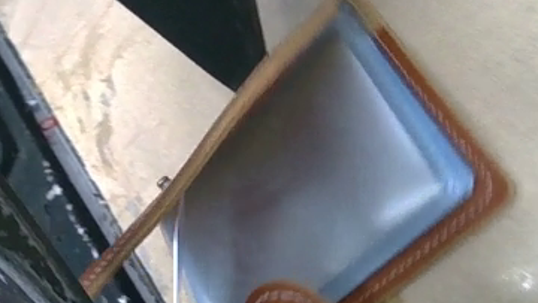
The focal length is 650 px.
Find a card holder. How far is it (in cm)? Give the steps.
Position in the image: (338, 181)
Edge pixels: (209, 131), (399, 290)
Size in pixels = √((399 − 209)² + (290 − 131)²) = 248 px
Physical size ≈ 7.2 cm
Depth = focal length × physical size ÷ size in pixels = 650 × 7.2 ÷ 248 = 18.9 cm
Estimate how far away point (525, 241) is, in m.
0.15
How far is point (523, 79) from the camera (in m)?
0.15
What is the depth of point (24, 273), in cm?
10.9
